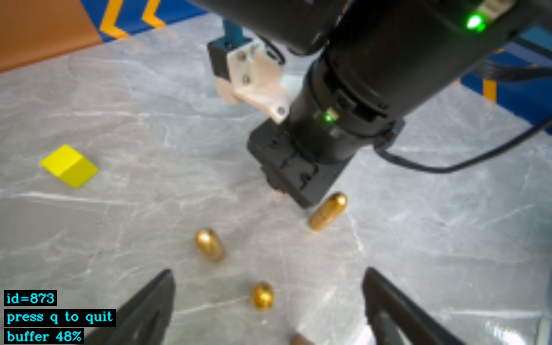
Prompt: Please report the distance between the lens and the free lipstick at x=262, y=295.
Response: 13 cm or so.

